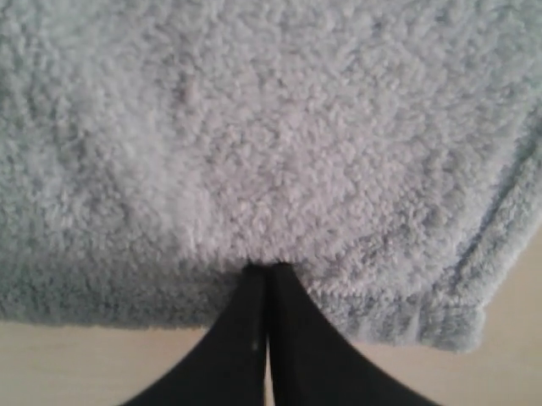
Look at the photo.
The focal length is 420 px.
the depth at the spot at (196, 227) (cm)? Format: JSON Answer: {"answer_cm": 10.6}
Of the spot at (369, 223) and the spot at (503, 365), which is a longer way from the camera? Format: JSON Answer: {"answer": "spot at (503, 365)"}
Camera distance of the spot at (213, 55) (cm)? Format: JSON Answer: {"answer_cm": 8.7}
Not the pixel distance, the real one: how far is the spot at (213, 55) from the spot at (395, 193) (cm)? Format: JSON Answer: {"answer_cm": 5.7}
